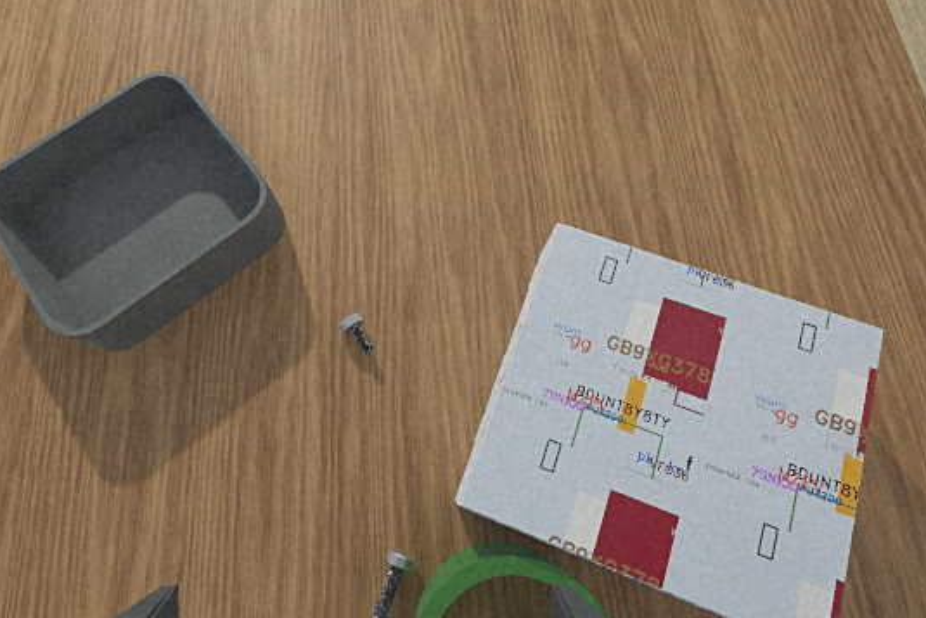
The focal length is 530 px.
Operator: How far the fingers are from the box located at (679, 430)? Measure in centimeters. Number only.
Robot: 16.8
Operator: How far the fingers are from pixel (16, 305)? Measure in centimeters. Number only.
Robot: 31.2
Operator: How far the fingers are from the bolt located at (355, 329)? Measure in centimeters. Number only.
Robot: 17.8
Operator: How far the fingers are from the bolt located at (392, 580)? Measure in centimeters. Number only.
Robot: 13.2
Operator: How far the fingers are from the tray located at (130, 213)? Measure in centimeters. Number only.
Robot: 29.9
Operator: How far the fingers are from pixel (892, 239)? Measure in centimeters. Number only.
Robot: 37.6
